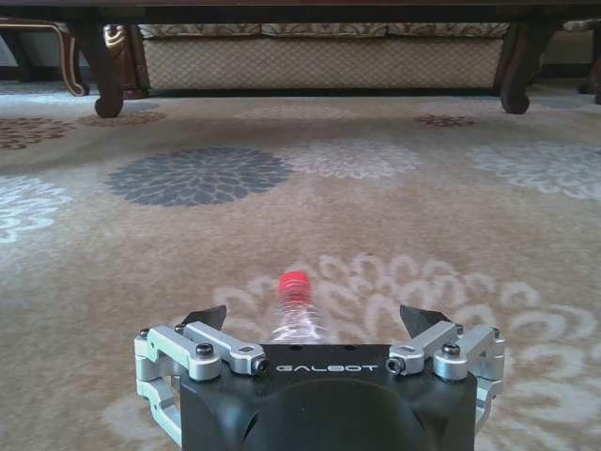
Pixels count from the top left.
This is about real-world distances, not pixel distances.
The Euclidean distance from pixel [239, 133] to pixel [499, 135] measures 29.4 in.
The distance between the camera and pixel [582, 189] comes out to 26.3 in.
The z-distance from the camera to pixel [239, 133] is 42.6 in.
